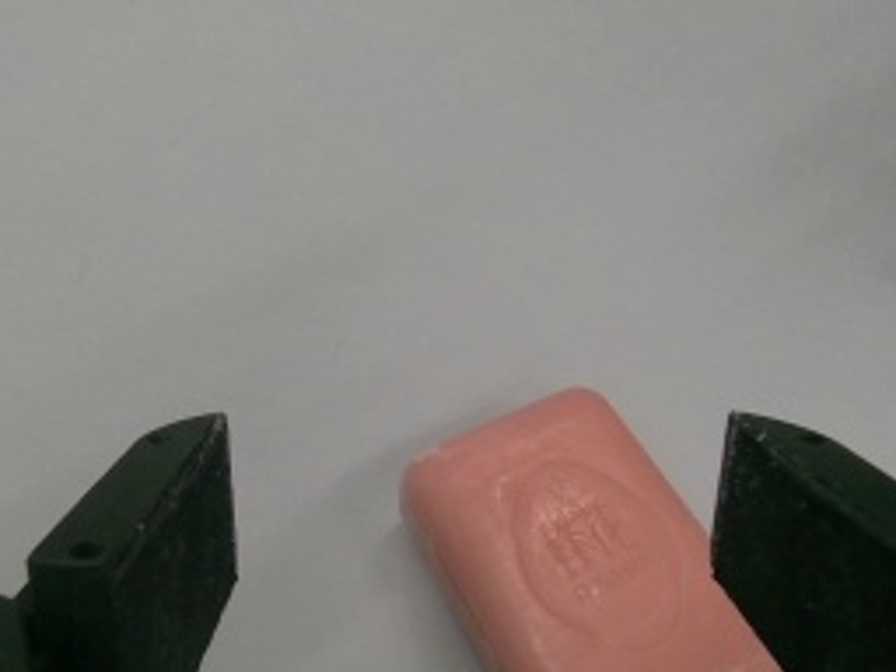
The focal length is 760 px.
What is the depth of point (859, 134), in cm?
26.8
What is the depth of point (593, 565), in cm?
15.4
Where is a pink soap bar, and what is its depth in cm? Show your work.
Pixel: (558, 530)
Edges: (476, 646), (698, 525)
Size in pixels = √((698 - 476)² + (646 - 525)²) = 253 px
Actual size ≈ 5.3 cm
Depth = focal length × actual size / size in pixels = 760 × 5.3 / 253 = 15.9 cm
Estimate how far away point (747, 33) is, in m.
0.30
